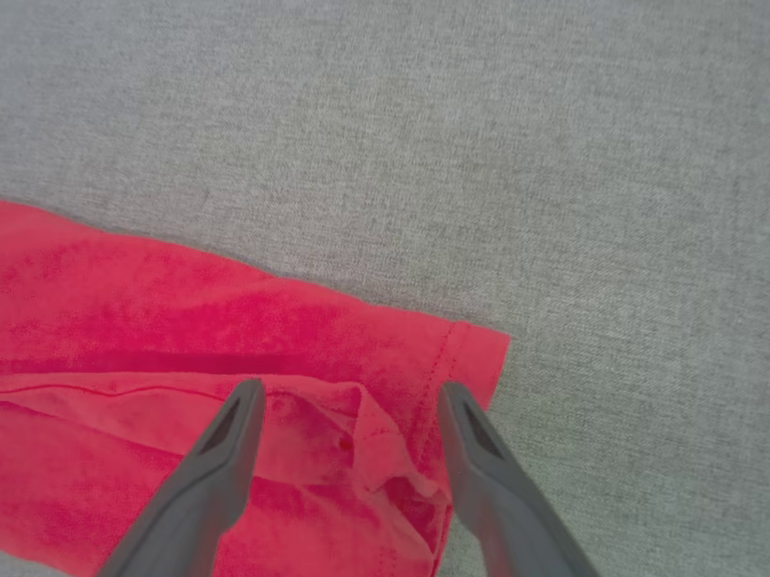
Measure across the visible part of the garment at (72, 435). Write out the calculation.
Real span ~ 12.5 cm
Endpoints: (35, 559), (132, 237)
Apparent span = sqrt((132 - 35)**2 + (559 - 237)**2) = 336 px
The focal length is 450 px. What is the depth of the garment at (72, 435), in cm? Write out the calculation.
Distance = focal length * real span / apparent span = 450 * 12.5 / 336 = 16.7 cm
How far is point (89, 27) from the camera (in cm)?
20.1
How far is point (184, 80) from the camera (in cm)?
18.5
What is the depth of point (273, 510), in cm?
14.8
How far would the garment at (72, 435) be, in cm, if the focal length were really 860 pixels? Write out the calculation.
Distance = focal length * real span / apparent span = 860 * 12.5 / 336 = 32.0 cm
